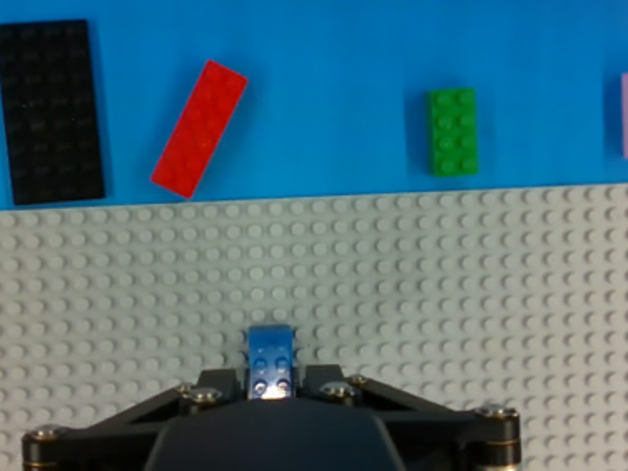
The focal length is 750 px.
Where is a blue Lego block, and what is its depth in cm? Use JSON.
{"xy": [266, 336], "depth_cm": 27.2}
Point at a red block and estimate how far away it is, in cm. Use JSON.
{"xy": [222, 84], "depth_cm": 26.6}
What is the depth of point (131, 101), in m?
0.273
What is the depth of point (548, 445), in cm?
29.1
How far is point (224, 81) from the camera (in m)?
0.266
